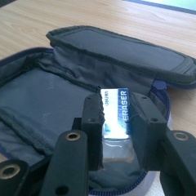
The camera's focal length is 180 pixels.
The picture puts the eraser @ (116, 110) at a depth of 4 inches.
Going straight from the point at (183, 96) to the point at (137, 134) covers 6 inches.
A straight line from the point at (132, 87) to the point at (122, 125) would be 4 inches long.
Measured from the camera, the point at (114, 107) is 4 inches away.
The point at (137, 134) has a depth from the camera of 3 inches.
From the viewpoint of this photo, the point at (183, 96) is 8 inches away.
In this image, the depth of the point at (119, 11) is roughly 15 inches.
The distance separating the point at (114, 107) and the point at (28, 143) is roughly 5 inches.
